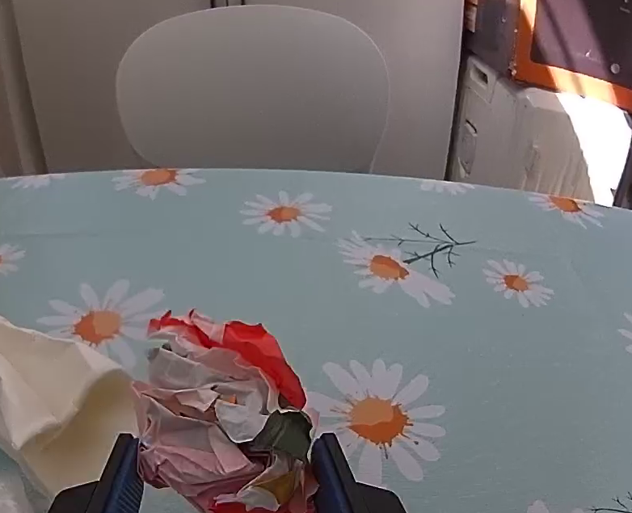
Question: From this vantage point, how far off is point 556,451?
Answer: About 175 millimeters

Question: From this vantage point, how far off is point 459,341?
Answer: About 224 millimeters

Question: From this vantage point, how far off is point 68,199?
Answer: About 318 millimeters

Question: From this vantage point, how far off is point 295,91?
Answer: About 691 millimeters

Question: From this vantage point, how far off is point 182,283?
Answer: About 245 millimeters

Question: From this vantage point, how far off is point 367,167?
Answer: About 754 millimeters

